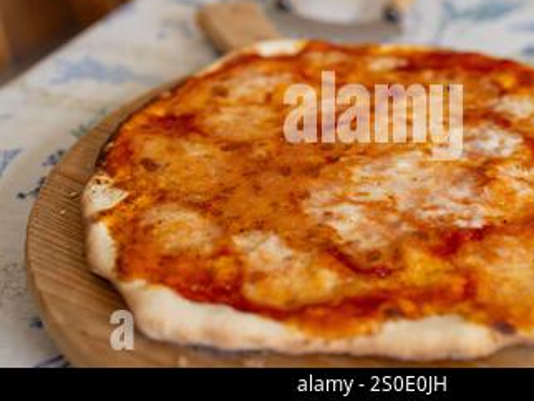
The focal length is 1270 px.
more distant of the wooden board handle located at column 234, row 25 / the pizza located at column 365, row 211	The wooden board handle.
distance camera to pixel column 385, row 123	85.1 cm.
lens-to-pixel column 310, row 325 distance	68.1 cm.
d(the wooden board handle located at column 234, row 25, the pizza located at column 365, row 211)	31.3 cm.
